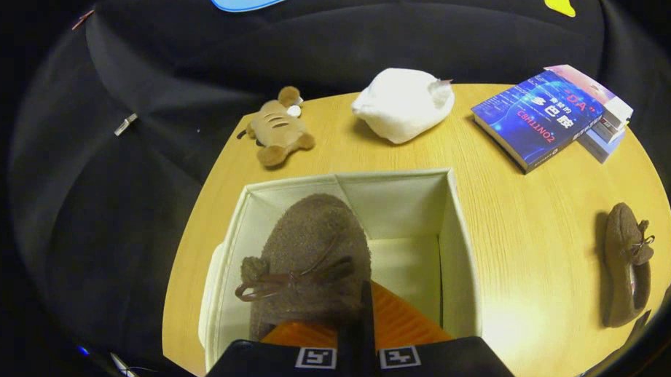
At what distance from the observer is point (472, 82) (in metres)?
0.541

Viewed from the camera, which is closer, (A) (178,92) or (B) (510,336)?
(B) (510,336)

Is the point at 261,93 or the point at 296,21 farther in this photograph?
the point at 261,93

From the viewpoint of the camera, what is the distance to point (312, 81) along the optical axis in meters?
0.614

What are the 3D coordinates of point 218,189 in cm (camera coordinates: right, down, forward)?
(-26.7, 0.3, 49.8)

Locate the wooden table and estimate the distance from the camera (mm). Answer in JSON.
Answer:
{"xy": [542, 237], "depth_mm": 241}

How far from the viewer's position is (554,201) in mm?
259

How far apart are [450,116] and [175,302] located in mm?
725

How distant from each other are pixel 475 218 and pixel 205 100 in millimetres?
833

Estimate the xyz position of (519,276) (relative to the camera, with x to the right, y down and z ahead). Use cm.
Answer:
(24.3, 13.7, 22.8)

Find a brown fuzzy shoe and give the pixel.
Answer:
[312,252]

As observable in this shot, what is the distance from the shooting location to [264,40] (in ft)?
1.613

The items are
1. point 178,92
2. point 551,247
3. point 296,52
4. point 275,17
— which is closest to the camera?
point 551,247

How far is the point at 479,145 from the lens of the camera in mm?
368

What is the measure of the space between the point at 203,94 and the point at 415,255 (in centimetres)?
79.5

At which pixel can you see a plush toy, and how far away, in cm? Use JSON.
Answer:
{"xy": [279, 129], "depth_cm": 46.2}

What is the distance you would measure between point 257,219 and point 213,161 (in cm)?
72.7

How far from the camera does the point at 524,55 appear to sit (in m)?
0.415

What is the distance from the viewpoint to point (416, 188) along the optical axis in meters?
0.197

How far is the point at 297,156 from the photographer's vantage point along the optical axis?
19.08 inches
